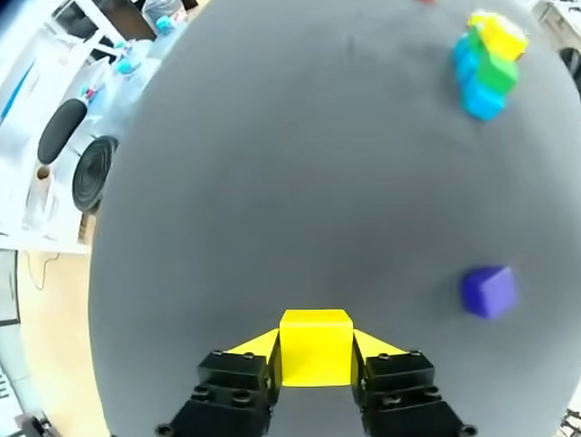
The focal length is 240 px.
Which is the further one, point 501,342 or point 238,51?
point 238,51

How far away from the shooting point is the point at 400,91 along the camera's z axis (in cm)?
17.6

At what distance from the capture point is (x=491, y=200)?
15.1 centimetres

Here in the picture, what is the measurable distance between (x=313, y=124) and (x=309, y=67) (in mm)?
67

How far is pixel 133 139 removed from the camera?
0.20 metres

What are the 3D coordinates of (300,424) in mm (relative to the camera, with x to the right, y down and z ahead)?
(3, 164, 141)

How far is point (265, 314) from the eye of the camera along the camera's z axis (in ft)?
0.53

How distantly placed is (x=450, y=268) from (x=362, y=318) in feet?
0.25

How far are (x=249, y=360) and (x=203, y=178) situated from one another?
0.486 feet

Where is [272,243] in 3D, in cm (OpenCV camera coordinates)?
(-1.3, 1.7, 16.8)

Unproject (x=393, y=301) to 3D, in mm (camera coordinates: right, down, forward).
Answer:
(72, 57, 151)

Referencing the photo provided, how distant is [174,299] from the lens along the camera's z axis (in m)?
0.17

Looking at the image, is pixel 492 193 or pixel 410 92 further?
pixel 410 92

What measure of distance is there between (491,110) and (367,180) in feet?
0.47

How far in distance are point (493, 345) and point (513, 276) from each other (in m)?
0.06

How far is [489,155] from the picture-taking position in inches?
6.19

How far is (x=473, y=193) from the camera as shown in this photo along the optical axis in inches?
6.08

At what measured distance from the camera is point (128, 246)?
0.18 metres

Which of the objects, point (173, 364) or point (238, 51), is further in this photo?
point (238, 51)

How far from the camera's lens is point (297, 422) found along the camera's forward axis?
5.57 inches

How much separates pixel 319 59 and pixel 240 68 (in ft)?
0.25
